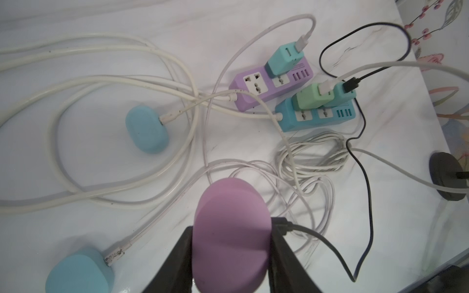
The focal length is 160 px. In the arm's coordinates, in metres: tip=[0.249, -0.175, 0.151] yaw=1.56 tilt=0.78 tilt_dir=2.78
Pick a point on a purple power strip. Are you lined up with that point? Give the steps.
Purple power strip: at (267, 88)
Spot straight below the gripper: (232, 235)
Gap right in the picture ~ 0.098 m
Gap up in the picture ~ 0.172 m
Picture right, in the arm's axes = (cos(yaw), sin(yaw)) = (cos(1.56), sin(1.56)) = (0.011, 1.000)
Picture up, in the arm's axes = (-sin(yaw), cos(yaw)) = (-1.000, 0.011)
Move = gap right * picture right + gap up * picture up = 0.098 * (0.011, 1.000) + 0.172 * (-1.000, 0.011) = (-0.171, 0.100) m
Goal = tip + move = (0.249, -0.175) + (-0.171, 0.100) = (0.078, -0.075) m
Distance to move = sqrt((-0.171)**2 + 0.100**2) = 0.198 m
Lined up (within 0.02 m)? 0.198 >= 0.02, so no
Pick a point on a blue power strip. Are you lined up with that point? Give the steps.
Blue power strip: at (297, 120)
Spot straight below the gripper: (232, 235)
Gap right in the picture ~ 0.150 m
Gap up in the picture ~ 0.126 m
Picture right, in the arm's axes = (cos(yaw), sin(yaw)) = (cos(1.56), sin(1.56)) = (0.011, 1.000)
Picture up, in the arm's axes = (-sin(yaw), cos(yaw)) = (-1.000, 0.011)
Move = gap right * picture right + gap up * picture up = 0.150 * (0.011, 1.000) + 0.126 * (-1.000, 0.011) = (-0.124, 0.151) m
Goal = tip + move = (0.249, -0.175) + (-0.124, 0.151) = (0.125, -0.024) m
Distance to move = sqrt((-0.124)**2 + 0.151**2) = 0.195 m
Lined up (within 0.02 m)? 0.195 >= 0.02, so no
